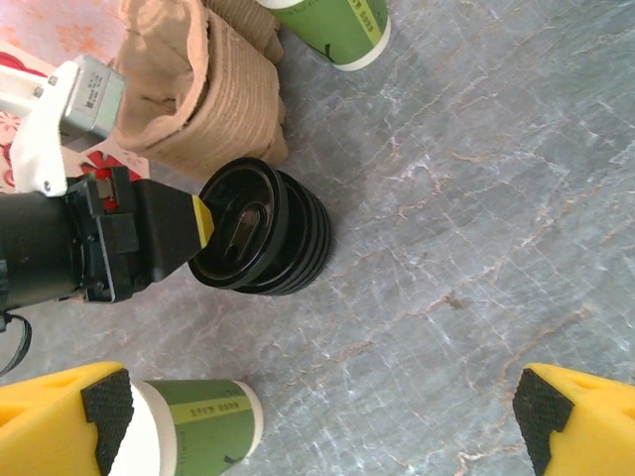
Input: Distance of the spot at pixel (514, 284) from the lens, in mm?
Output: 237
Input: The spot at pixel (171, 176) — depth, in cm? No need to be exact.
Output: 43
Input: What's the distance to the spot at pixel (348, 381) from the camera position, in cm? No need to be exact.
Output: 28
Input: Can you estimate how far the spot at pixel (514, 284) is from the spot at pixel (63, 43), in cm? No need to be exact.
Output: 66
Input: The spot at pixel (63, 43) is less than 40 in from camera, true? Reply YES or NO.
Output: YES
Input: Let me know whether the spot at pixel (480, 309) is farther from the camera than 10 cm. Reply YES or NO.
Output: YES
